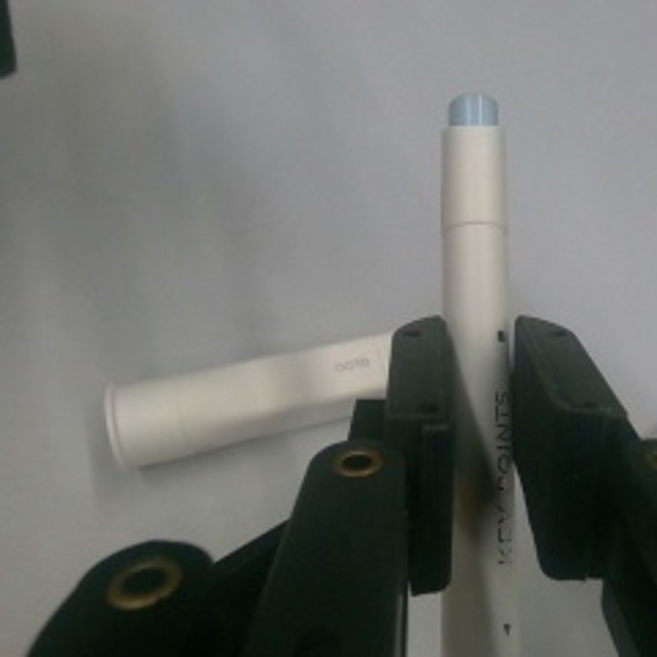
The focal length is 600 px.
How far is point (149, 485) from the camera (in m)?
0.17
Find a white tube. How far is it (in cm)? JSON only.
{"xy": [179, 417], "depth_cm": 16.3}
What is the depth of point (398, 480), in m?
0.07
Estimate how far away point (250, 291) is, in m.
0.21
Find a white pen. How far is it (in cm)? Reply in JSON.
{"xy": [477, 603], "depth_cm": 8.7}
